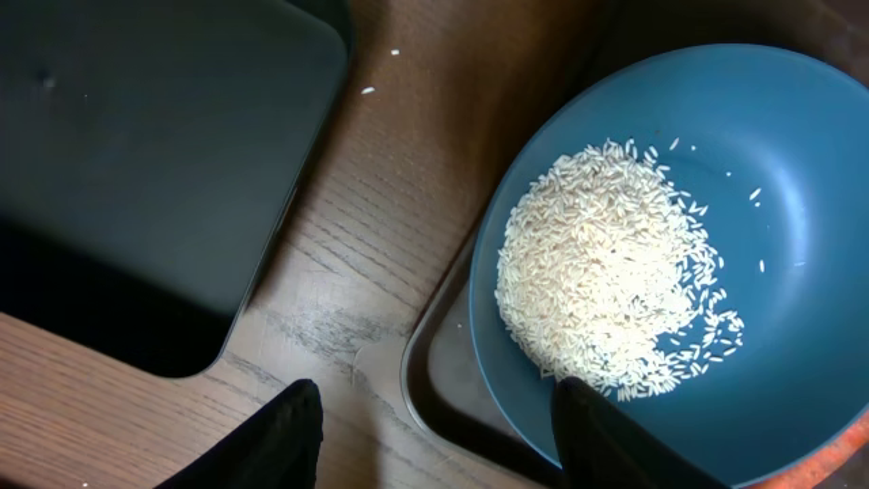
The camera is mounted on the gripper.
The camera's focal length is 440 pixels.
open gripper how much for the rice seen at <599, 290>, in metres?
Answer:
0.110 metres.
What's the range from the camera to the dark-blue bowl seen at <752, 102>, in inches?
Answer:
7.7 inches.
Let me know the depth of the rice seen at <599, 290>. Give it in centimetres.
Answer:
22.8 centimetres.
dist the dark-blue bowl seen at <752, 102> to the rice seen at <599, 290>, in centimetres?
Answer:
10.9 centimetres.
